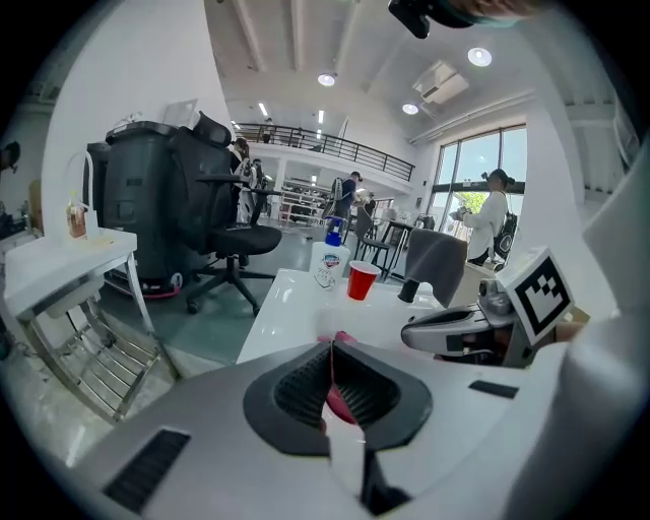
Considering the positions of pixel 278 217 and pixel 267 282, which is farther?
pixel 278 217

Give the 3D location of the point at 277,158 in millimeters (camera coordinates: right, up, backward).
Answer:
(-1841, 3897, -4888)

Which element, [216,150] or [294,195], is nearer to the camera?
[216,150]

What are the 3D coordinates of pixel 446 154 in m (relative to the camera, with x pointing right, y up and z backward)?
(4.127, 3.799, -3.855)

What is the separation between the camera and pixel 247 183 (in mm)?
548

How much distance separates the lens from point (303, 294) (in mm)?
324

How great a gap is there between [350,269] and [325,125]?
23.790 ft

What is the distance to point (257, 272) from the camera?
108.8 cm

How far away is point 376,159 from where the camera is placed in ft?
16.80

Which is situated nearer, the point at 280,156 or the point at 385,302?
the point at 385,302

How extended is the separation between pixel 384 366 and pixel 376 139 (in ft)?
23.31

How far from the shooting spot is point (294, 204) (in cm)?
553.1

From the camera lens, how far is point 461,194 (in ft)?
11.58

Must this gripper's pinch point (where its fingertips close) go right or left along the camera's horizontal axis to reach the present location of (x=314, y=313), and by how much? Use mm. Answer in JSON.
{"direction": "left", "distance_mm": 33}

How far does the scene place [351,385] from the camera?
0.256 ft

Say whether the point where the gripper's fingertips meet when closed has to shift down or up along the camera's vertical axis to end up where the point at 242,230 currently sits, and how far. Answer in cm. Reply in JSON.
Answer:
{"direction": "up", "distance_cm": 27.5}

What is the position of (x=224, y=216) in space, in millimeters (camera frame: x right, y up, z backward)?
(-764, 352, -994)

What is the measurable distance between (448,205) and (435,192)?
2.676 feet

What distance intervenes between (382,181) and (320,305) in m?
6.37

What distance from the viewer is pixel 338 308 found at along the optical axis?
1.042ft

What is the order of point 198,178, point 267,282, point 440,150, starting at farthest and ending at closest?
point 440,150 > point 267,282 > point 198,178

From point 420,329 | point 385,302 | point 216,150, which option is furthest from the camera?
point 216,150

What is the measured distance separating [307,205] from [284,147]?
2.36 m

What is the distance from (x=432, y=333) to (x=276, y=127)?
23.791 ft

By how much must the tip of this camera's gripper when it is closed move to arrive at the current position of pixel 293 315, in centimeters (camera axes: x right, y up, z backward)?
(-6.8, -3.7, -14.7)

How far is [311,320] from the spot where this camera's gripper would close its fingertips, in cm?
16.8

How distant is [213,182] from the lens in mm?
483
